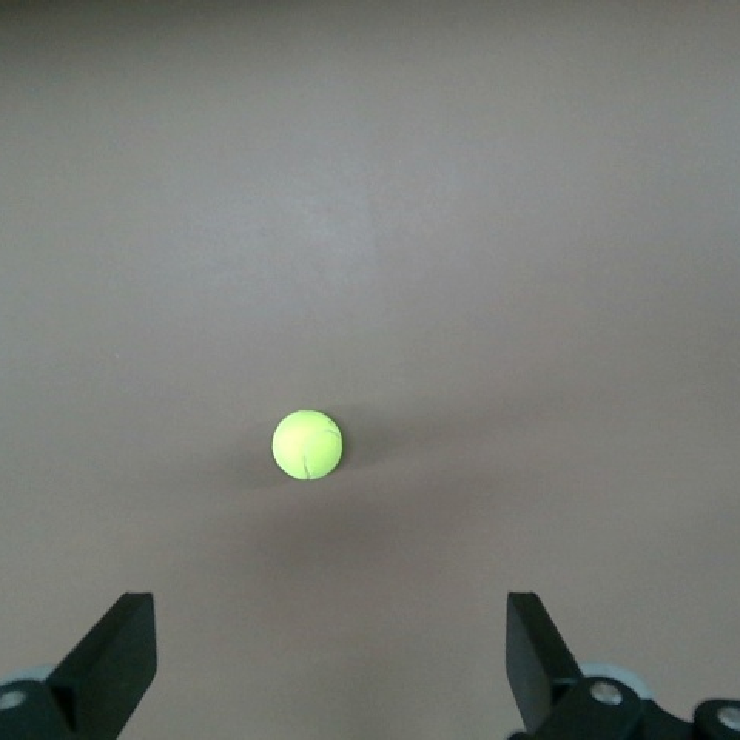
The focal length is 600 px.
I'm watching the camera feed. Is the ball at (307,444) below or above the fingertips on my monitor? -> In the image, the ball at (307,444) is above the fingertips.
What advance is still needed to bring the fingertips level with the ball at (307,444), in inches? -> About 15.1 in along the axis.
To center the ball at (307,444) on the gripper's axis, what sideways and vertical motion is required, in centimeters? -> Move 4.8 cm left and 3.4 cm down.
